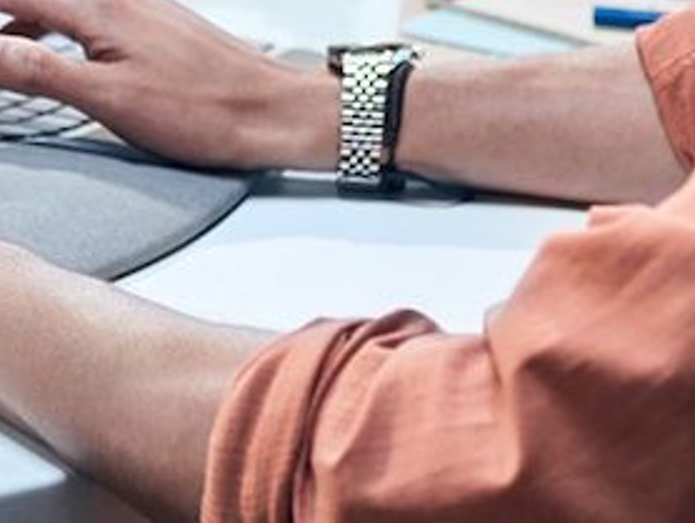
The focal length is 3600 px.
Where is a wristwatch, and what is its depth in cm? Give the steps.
Pixel: (371, 113)
Edge pixels: (368, 196), (373, 46)
Apparent size = sqrt((373 - 368)**2 + (196 - 46)**2) = 150 px
Actual size ~ 6.6 cm
Depth = focal length * actual size / apparent size = 3600 * 6.6 / 150 = 158.4 cm
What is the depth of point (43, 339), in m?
1.35
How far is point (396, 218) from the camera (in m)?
1.54
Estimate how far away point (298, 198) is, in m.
1.56
